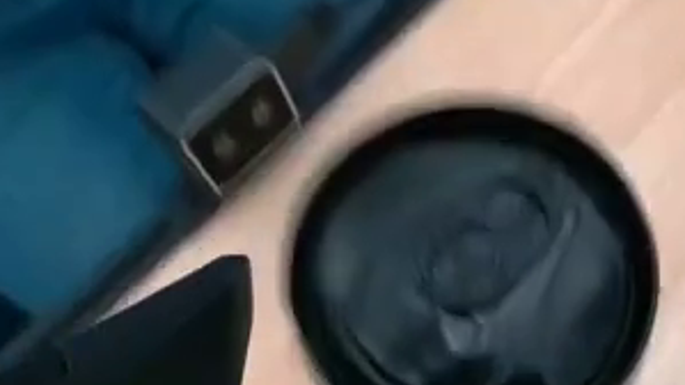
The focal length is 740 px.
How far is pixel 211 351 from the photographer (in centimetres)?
9.3

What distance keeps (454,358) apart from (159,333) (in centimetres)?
4.2

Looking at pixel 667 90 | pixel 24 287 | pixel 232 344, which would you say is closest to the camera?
pixel 232 344

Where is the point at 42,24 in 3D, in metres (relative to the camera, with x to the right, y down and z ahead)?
(-0.187, -0.107, 0.484)

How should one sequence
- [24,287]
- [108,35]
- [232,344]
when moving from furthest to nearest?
[108,35] > [24,287] > [232,344]

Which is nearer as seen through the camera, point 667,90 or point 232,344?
point 232,344

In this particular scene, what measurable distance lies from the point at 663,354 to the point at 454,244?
169 millimetres

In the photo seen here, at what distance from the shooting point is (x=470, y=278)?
0.351 feet

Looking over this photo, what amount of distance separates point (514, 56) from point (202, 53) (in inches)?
4.97

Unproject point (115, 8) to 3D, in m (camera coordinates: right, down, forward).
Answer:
(-0.149, -0.123, 0.505)

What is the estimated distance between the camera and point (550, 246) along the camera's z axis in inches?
4.18

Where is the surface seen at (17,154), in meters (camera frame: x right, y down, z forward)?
(-0.186, -0.023, 0.448)

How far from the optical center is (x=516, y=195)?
109 mm

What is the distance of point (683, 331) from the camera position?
24.5 centimetres

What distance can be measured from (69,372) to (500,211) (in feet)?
0.20

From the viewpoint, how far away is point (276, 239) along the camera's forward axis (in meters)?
0.28

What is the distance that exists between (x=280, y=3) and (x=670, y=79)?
0.27m

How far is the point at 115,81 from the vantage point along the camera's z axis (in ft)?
1.57

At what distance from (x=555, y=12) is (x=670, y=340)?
0.470 feet

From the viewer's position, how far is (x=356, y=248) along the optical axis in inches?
4.36

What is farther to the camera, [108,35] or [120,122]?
[108,35]

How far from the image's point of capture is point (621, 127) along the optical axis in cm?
28.0

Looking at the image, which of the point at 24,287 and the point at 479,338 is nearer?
the point at 479,338
